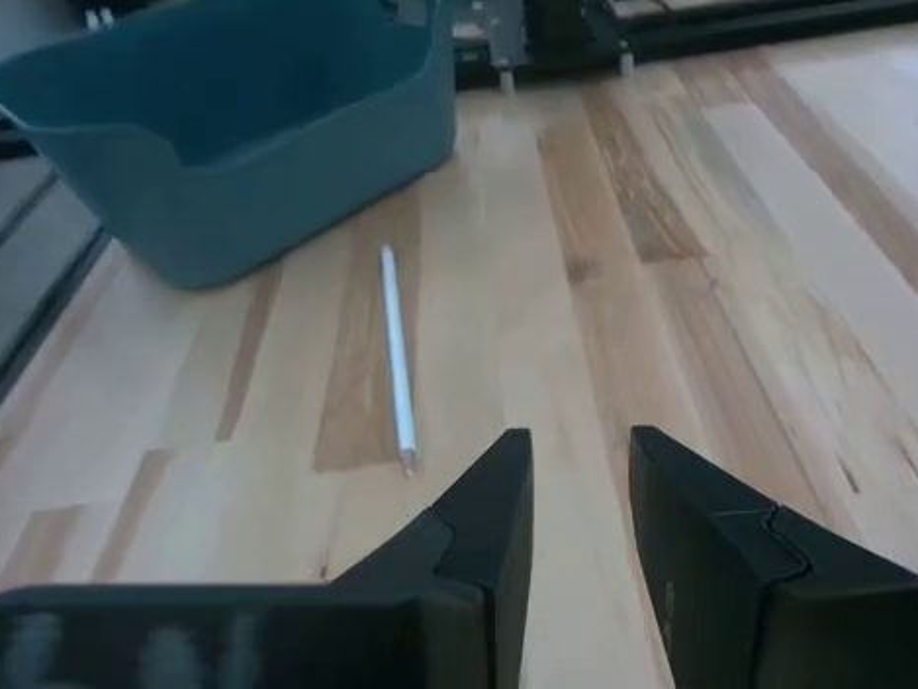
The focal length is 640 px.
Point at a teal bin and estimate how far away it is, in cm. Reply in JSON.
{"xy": [229, 118], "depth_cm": 50.8}
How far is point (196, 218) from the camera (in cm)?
35.8
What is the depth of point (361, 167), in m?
0.42
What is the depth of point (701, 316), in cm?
33.5
